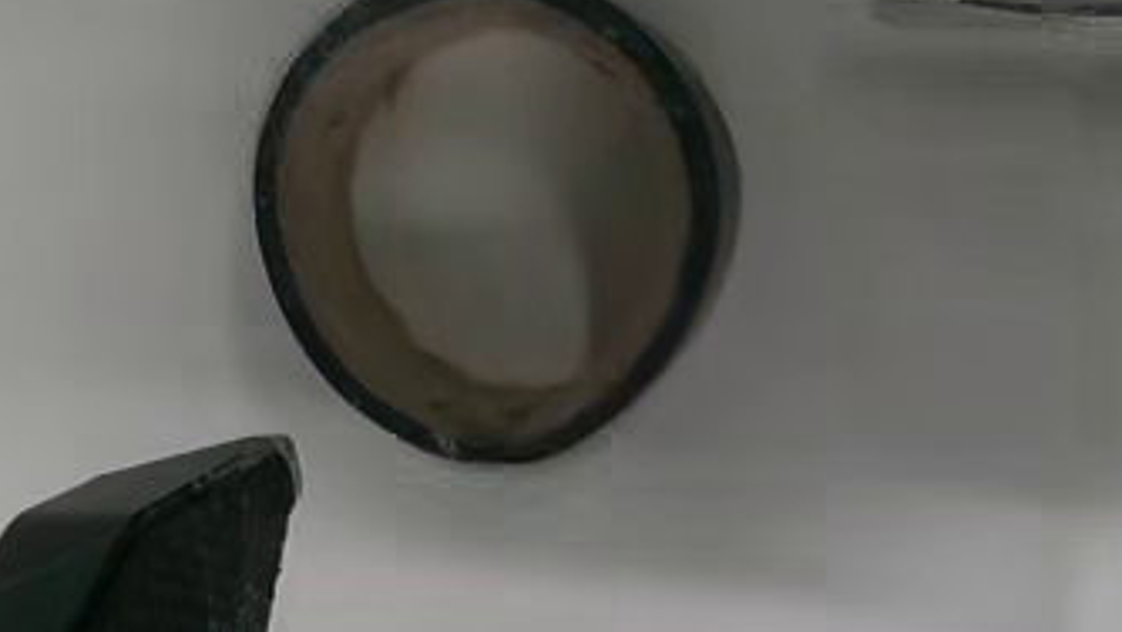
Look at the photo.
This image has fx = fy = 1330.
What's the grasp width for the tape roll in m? My estimate is 0.044 m.
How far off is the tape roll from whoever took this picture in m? It's roughly 0.124 m from the lens.
